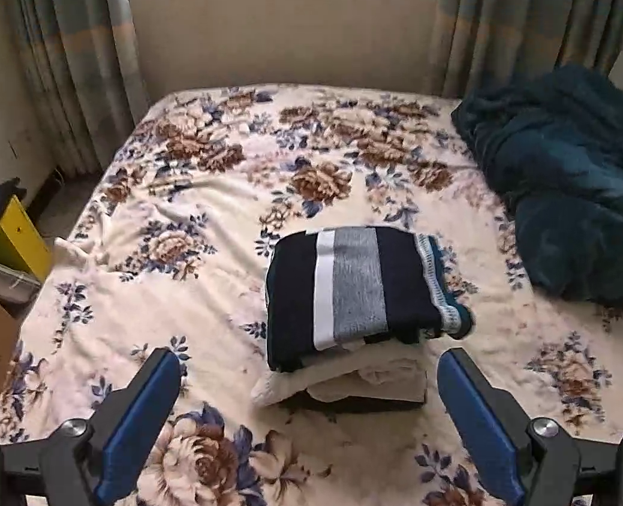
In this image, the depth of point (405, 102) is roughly 47.9 inches.
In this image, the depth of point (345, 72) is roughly 56.5 inches.
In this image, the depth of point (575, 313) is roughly 27.3 inches.
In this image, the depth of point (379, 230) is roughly 23.8 inches.
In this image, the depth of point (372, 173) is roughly 38.3 inches.
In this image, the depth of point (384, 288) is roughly 19.3 inches.
